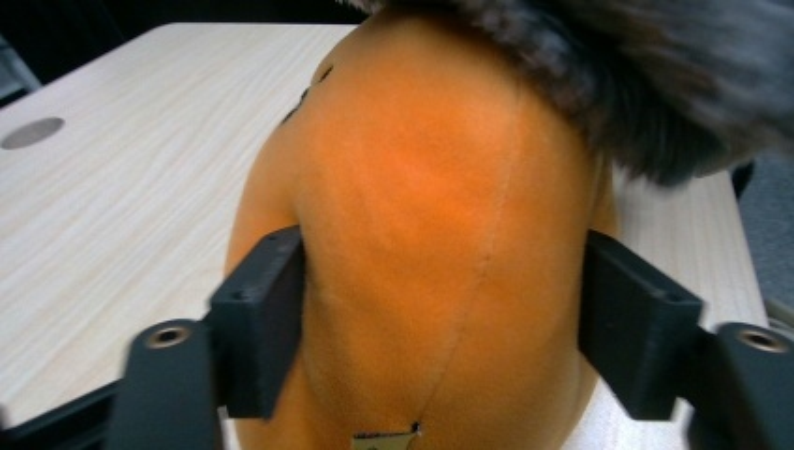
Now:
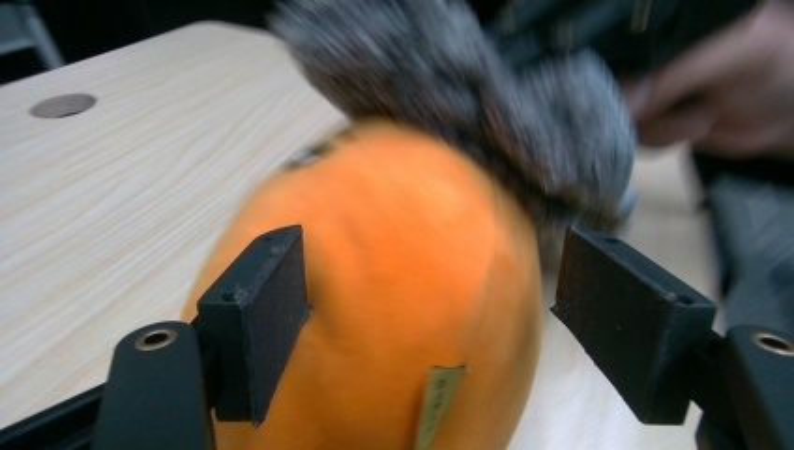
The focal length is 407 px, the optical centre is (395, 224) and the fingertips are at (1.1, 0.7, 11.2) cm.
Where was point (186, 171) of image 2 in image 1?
[159, 174]
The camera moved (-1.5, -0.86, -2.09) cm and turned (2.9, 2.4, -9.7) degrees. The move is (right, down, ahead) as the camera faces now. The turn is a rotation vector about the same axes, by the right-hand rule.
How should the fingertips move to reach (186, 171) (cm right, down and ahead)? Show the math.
Match in image 1: (159, 174)
Lens distortion: small
With the camera's turn undone = (159, 174) rotated by (-2.9, -2.4, 9.7) degrees = (148, 153)
Parallax in x = 148 - 186 = -38 px
Pixels from centre = 148 - 395 = -247 px
Depth = (focal length × move right - pixels from centre × move ahead) / parallax = (407 × (-1.5) - (-247) × (-2.09)) / (-38) = (-610.5 - 516.23) / (-38) = -1126.73 / (-38) = 29.7 cm
Right of the camera ≈ -15.4 cm
Down from the camera ≈ -3.9 cm
Offset = (right, down, depth) - fingertips = (-15.4, -3.9, 29.7) - (1.1, 0.7, 11.2) = (-16.5, -4.6, 18.5) cm
Would the fingertips close on that exact spot? no
